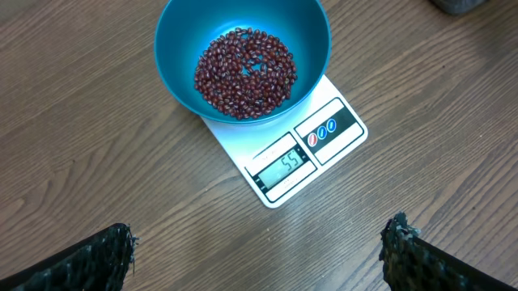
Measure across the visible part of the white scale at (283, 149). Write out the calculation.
True size ~ 15.2 cm
Opposite edges: (236, 165), (339, 91)
Size in pixels = sqrt((339 - 236)**2 + (165 - 91)**2) = 127 px
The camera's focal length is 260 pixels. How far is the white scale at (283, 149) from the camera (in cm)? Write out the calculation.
Depth = focal length * true size / size in pixels = 260 * 15.2 / 127 = 31.1 cm
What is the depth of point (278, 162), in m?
0.31
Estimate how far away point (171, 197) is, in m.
0.32
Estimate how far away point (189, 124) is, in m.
0.34
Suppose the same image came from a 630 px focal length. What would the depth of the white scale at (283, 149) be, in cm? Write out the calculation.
Depth = focal length * true size / size in pixels = 630 * 15.2 / 127 = 75.4 cm
